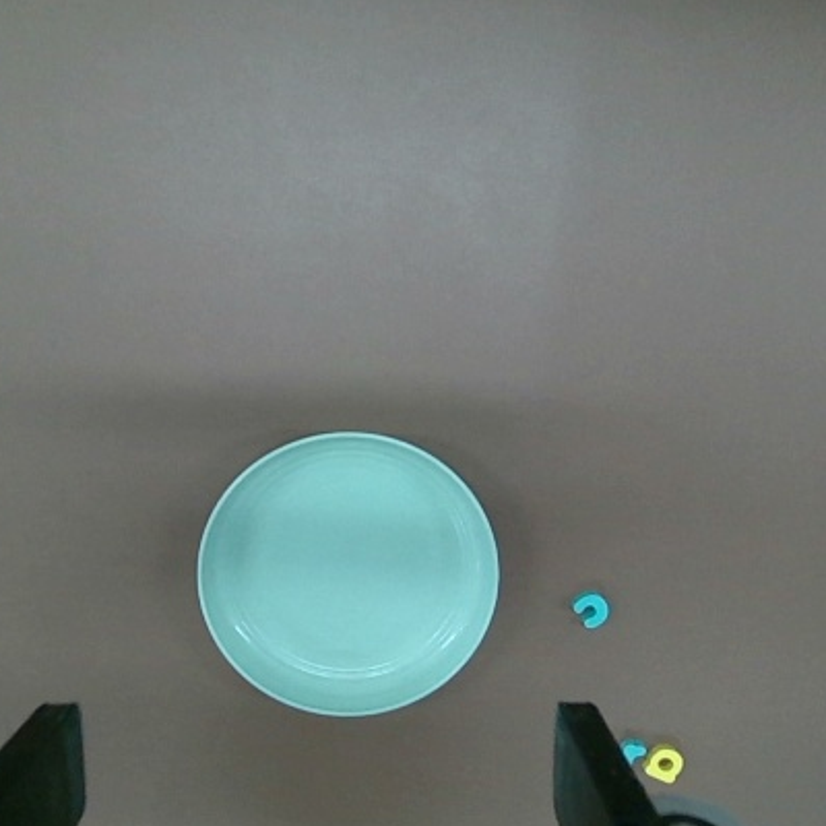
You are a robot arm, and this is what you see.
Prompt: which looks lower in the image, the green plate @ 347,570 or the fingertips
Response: the fingertips

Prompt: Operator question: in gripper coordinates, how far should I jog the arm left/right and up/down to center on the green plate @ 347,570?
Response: left: 0.3 inches; down: 3.0 inches

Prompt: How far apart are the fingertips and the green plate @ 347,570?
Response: about 15.1 inches

